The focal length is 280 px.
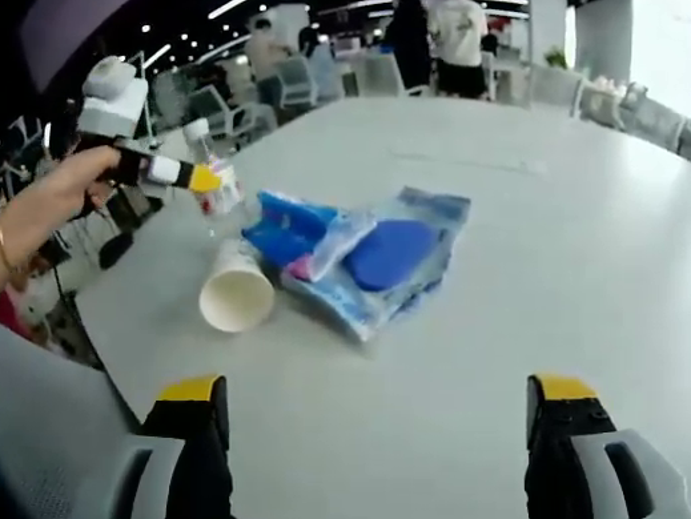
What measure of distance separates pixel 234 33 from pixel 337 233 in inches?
228.93

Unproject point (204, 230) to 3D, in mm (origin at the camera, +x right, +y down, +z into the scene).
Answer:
(-233, -46, 422)

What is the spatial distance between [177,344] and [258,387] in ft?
0.394

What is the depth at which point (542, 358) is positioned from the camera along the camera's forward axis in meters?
0.178

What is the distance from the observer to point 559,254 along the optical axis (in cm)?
25.2

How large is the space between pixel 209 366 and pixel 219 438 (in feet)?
0.620

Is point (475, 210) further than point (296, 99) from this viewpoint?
No

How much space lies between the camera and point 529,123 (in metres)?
0.603

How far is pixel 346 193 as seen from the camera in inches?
16.55

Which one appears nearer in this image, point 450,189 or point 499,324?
point 499,324

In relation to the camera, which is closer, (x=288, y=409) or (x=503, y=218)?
(x=288, y=409)

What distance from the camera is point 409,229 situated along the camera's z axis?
1.016 feet

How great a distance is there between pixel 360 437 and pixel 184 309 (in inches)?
9.73

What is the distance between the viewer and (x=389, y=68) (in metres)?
1.846

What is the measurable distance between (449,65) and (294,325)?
2658 mm

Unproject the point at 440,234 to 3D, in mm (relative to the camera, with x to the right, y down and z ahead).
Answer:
(104, -27, 300)

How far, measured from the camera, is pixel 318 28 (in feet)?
8.338

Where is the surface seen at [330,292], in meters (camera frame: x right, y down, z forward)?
(-0.013, 0.029, 0.249)

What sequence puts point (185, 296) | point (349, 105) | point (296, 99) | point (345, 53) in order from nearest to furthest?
point (185, 296) < point (349, 105) < point (296, 99) < point (345, 53)

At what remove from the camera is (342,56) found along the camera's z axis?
269.9 centimetres

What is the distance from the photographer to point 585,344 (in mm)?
171

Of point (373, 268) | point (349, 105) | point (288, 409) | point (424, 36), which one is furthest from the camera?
point (424, 36)

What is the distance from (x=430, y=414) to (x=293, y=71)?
2984 mm
